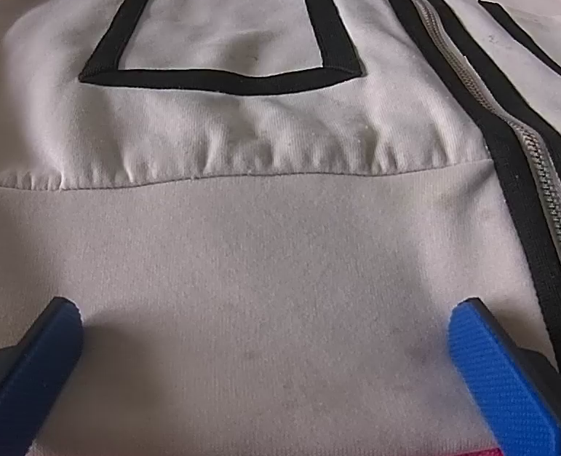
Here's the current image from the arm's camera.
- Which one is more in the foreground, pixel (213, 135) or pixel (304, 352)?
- pixel (304, 352)
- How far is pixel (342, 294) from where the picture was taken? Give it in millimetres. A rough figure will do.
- approx. 130 mm
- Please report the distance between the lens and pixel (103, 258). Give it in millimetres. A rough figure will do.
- approx. 132 mm
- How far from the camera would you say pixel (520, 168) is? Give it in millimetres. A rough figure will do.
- approx. 151 mm
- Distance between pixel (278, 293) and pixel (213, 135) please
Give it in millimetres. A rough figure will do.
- approx. 64 mm
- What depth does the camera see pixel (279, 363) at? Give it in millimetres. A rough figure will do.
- approx. 118 mm
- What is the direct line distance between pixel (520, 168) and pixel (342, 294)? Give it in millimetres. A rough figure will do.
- approx. 85 mm
